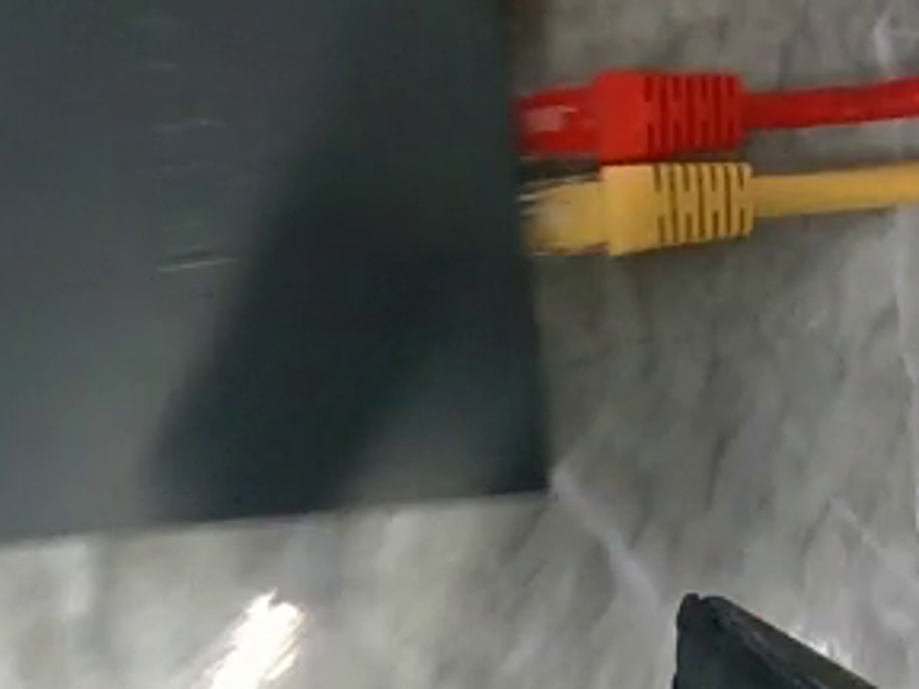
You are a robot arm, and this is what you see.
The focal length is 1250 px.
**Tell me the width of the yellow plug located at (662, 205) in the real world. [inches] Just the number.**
0.5

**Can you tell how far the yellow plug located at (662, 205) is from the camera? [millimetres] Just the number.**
188

